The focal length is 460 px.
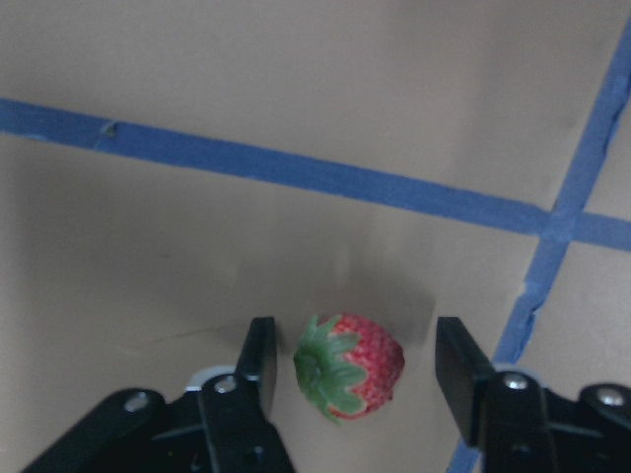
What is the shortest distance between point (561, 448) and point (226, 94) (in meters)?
0.12

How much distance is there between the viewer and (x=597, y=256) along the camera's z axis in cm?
14.8

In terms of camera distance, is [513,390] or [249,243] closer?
[513,390]

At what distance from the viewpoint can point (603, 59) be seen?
0.418 feet

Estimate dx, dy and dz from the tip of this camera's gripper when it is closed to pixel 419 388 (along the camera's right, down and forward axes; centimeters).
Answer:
(2.3, 1.6, 0.5)

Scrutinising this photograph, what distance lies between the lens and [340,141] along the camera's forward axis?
133 mm

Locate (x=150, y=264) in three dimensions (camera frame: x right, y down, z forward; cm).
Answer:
(-5.4, 0.9, 14.4)

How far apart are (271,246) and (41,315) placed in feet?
0.26

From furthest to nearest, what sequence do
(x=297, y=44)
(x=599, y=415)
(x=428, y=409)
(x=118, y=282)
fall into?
(x=428, y=409), (x=118, y=282), (x=297, y=44), (x=599, y=415)

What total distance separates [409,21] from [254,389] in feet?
0.34

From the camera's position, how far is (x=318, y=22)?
0.12m

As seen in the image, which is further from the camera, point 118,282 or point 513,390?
point 118,282

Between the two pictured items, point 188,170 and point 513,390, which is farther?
point 188,170

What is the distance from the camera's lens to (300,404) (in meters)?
0.17

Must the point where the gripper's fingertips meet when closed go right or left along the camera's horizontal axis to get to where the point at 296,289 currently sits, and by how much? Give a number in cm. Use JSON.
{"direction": "left", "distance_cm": 2.0}

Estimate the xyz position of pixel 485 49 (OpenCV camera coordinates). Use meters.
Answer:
(0.044, -0.050, 0.126)

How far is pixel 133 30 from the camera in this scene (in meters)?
0.12

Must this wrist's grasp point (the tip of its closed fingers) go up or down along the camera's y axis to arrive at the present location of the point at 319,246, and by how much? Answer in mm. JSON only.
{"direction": "up", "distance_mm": 35}

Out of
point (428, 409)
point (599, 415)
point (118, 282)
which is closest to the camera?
point (599, 415)

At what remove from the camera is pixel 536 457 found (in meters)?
0.08

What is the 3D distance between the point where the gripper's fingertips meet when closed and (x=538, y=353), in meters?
0.06

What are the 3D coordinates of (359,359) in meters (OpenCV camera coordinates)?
(0.010, 0.035, 0.129)

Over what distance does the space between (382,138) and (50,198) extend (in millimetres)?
99

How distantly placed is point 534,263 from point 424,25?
8.1cm

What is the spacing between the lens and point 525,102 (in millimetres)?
131

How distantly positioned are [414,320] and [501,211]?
4.5 centimetres

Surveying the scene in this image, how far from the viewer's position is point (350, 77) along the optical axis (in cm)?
12.7
